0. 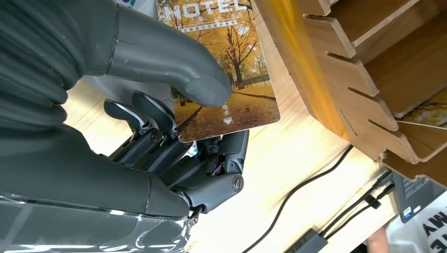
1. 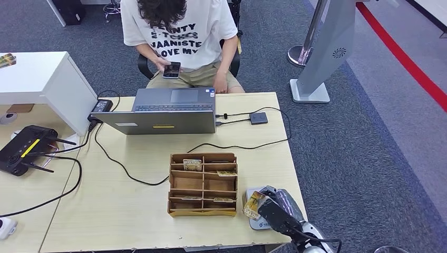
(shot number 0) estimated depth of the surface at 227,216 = 35.8 cm
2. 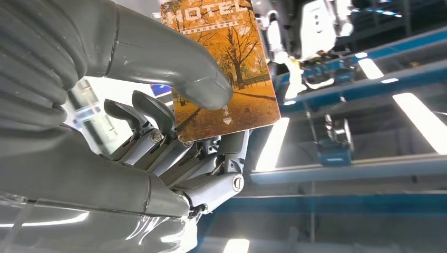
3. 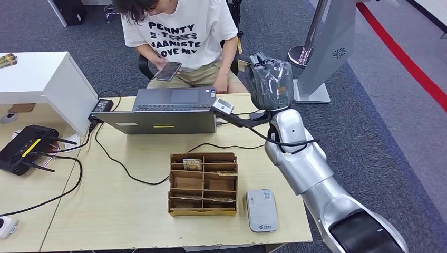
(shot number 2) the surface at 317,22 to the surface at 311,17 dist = 5.4 cm
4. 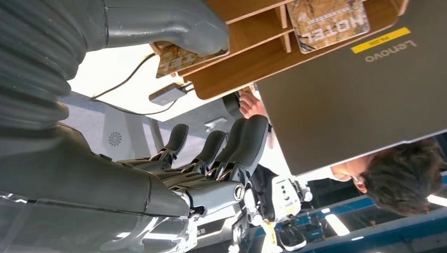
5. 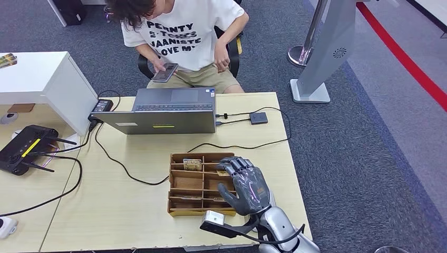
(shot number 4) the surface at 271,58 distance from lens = 21.0 cm
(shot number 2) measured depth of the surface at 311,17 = 157.3 cm
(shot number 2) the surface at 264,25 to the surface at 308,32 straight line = 31.4 cm
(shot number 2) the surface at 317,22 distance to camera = 158.8 cm
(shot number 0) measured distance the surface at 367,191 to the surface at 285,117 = 26.3 cm
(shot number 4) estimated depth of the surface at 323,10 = 17.5 cm
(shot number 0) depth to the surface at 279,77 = 28.9 cm
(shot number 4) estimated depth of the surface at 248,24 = 19.4 cm
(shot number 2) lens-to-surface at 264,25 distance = 163.0 cm
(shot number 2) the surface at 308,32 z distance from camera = 160.6 cm
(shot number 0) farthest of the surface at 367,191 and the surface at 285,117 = the surface at 367,191
